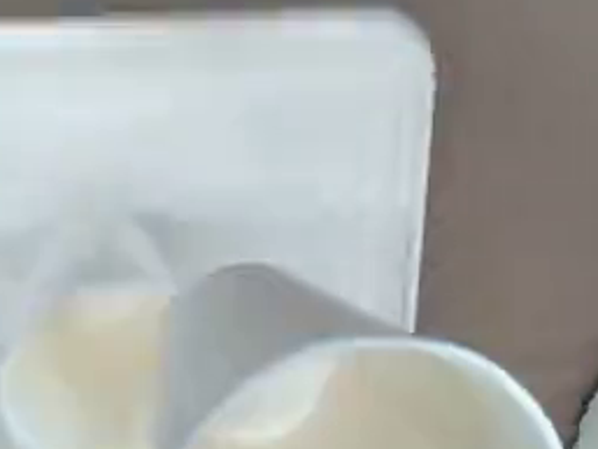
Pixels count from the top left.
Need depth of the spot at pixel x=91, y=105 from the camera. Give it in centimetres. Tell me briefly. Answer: 37.8cm or so.
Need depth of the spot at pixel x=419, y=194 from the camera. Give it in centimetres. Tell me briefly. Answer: 43.1cm or so.
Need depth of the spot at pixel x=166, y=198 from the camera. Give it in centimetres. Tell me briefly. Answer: 40.1cm or so.
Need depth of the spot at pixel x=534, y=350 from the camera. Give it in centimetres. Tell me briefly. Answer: 48.4cm or so.
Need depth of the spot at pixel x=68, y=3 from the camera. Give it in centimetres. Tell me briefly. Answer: 36.3cm or so.
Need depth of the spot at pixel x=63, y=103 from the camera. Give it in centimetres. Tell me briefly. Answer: 37.4cm or so.
